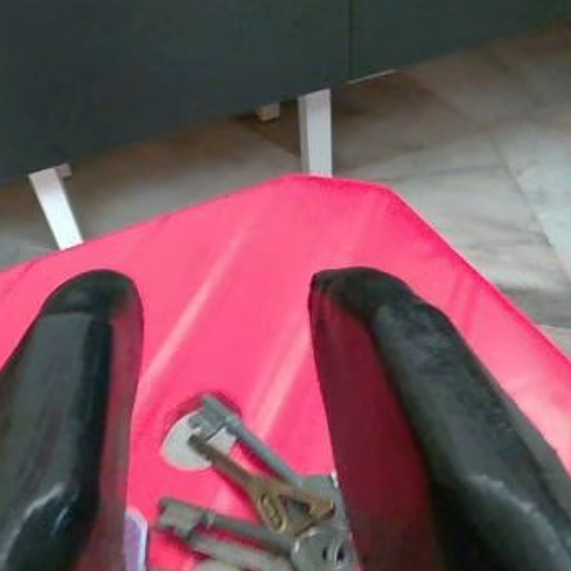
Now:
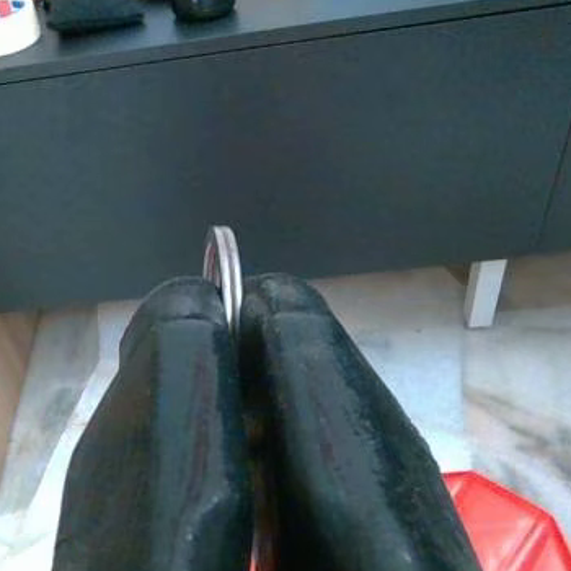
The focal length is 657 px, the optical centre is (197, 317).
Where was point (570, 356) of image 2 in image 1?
[409, 198]
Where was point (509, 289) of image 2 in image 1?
[341, 152]
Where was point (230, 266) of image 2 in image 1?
moved
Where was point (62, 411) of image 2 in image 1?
out of view
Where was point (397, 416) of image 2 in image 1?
on the gripper
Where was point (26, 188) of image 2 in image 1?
out of view
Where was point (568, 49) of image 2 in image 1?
out of view
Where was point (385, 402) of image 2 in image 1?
on the gripper
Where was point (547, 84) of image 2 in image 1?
out of view
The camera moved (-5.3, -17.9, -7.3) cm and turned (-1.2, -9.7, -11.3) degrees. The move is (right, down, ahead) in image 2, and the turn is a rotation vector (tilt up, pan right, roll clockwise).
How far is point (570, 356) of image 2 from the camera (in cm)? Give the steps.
In image 1: (409, 198)
Lens distortion: small
Corrected for the turn = (409, 198) rotated by (1.2, 9.7, 11.3) degrees = (564, 233)
Parallax in y = 233 - 356 = -123 px
Pixels from centre = 233 - 317 = -84 px
Depth = (focal length · move down - pixels from centre · move ahead) / parallax = (657 · (-17.9) - (-84) · (-7.3)) / (-123) = (-11760.3 - 613.2) / (-123) = -12373.5 / (-123) = 100.6 cm
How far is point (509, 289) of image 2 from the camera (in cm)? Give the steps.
In image 1: (341, 152)
Lens distortion: small
Corrected for the turn = (341, 152) rotated by (1.2, 9.7, 11.3) degrees = (497, 172)
Parallax in y = 172 - 289 = -117 px
Pixels from centre = 172 - 317 = -145 px
Depth = (focal length · move down - pixels from centre · move ahead) / parallax = (657 · (-17.9) - (-145) · (-7.3)) / (-117) = (-11760.3 - 1058.5) / (-117) = -12818.8 / (-117) = 109.6 cm
